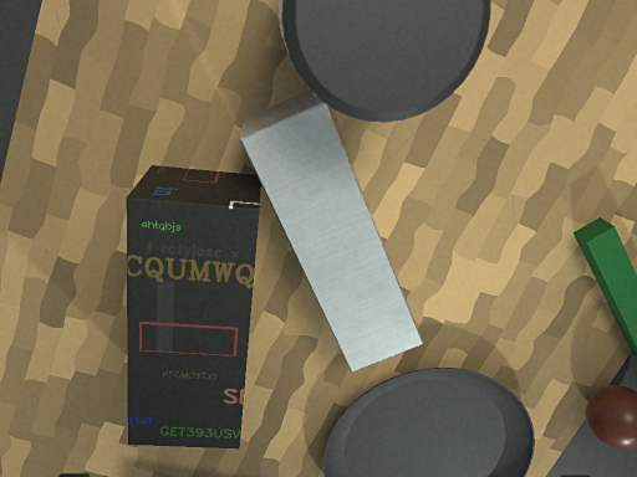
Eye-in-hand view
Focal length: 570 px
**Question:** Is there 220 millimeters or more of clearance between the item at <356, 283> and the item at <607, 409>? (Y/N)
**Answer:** N.

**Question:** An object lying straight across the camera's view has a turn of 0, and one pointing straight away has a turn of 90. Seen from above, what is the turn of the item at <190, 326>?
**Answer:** 83°.

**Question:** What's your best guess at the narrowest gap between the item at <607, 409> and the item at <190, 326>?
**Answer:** 225 millimeters.

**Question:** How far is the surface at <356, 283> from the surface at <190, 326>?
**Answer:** 84 millimeters.

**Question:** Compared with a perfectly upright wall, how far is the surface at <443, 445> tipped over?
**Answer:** 90°.

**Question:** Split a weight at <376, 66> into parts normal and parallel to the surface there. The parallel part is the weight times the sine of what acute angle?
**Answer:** 0°.

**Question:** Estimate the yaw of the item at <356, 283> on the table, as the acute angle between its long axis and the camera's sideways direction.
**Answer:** 67°.

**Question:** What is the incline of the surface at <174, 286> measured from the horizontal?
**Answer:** 0°.

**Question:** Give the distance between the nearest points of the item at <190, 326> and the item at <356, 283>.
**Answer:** 5 millimeters.

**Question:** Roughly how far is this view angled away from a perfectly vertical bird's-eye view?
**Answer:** 22°.

